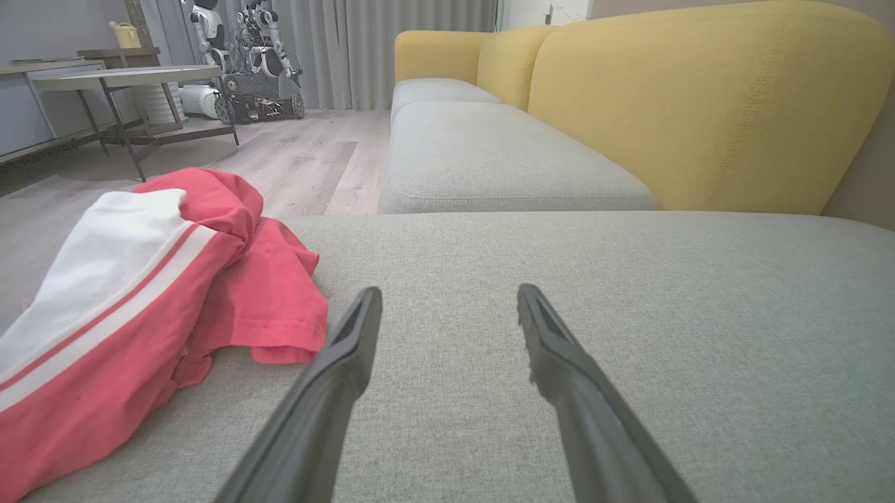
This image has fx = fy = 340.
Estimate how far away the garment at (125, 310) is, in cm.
20.7
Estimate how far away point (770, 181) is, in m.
0.59
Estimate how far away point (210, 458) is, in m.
0.18
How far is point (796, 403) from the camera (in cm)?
21.4
